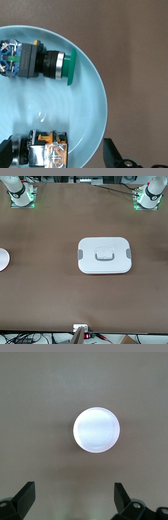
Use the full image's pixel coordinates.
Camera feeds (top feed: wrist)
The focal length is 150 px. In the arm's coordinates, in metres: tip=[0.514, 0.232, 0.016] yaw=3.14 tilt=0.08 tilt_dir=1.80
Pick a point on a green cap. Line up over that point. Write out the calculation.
Green cap: at (72, 67)
Where the gripper would land: (59, 137)
Offset right in the picture: about 0.016 m
Offset up in the picture: about 0.079 m
Picture right, in the arm's axes = (cos(yaw), sin(yaw)) = (cos(3.14), sin(3.14)) = (-1.000, 0.002)
Picture up, in the arm's axes = (-sin(yaw), cos(yaw)) = (-0.002, -1.000)
Move = offset right * picture right + offset up * picture up = 0.016 * (-1.000, 0.002) + 0.079 * (-0.002, -1.000) = (-0.016, -0.079) m
Goal = tip + move = (0.514, 0.232) + (-0.016, -0.079) = (0.498, 0.153) m
Length of the move = sqrt((-0.016)^2 + (-0.079)^2) = 0.081 m
Lined up before moving (within 0.02 m)? 0.081 >= 0.02, so no
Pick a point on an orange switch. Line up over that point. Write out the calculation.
Orange switch: at (48, 151)
Where the gripper would land: (59, 137)
Offset right in the picture: about -0.012 m
Offset up in the picture: about -0.010 m
Picture right, in the arm's axes = (cos(yaw), sin(yaw)) = (cos(3.14), sin(3.14)) = (-1.000, 0.002)
Picture up, in the arm's axes = (-sin(yaw), cos(yaw)) = (-0.002, -1.000)
Move = offset right * picture right + offset up * picture up = -0.012 * (-1.000, 0.002) + (-0.010) * (-0.002, -1.000) = (0.012, 0.010) m
Goal = tip + move = (0.514, 0.232) + (0.012, 0.010) = (0.526, 0.242) m
Length of the move = sqrt(0.012^2 + 0.010^2) = 0.016 m
Lined up before moving (within 0.02 m)? 0.016 < 0.02, so yes
